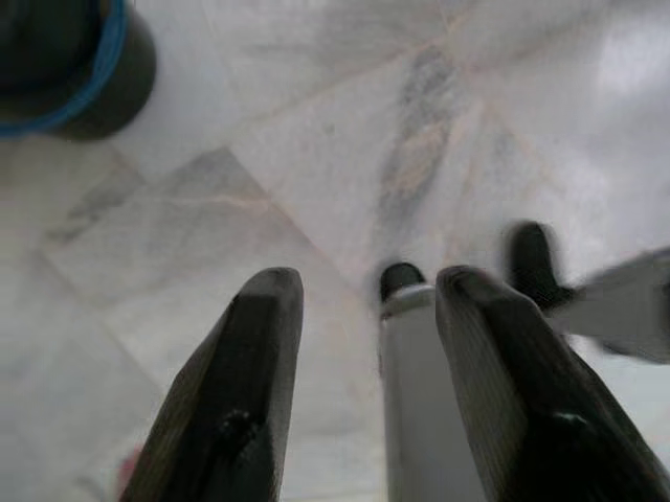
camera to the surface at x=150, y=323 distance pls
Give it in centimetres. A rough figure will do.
67 cm.
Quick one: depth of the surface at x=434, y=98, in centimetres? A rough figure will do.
63 cm.
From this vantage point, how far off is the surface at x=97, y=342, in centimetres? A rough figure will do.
68 cm.
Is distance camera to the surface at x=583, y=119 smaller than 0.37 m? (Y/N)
N.
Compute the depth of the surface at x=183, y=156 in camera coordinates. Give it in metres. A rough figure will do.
0.65 m.
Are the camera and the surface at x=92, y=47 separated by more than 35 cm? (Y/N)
Y.
